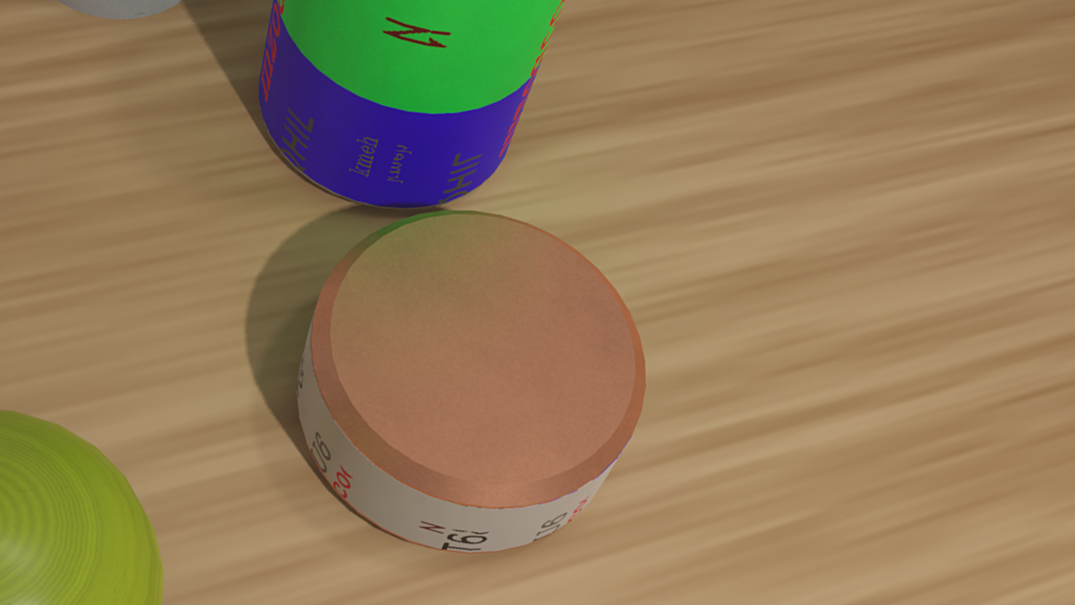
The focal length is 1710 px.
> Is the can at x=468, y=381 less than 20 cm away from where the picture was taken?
nope
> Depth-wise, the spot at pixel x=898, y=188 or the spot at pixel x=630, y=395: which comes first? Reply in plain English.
It looks like the spot at pixel x=630, y=395 is nearer.
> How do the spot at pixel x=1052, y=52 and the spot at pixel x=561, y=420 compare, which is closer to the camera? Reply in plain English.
Closer: the spot at pixel x=561, y=420
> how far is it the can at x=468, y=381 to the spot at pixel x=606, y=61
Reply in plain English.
Just about 15.2 cm.
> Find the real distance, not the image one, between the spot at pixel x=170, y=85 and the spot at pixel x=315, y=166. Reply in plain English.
Around 5.2 cm.
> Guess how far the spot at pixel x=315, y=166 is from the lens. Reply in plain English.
46.6 cm from the camera.
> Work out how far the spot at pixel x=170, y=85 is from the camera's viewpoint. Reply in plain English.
48.2 cm or so.
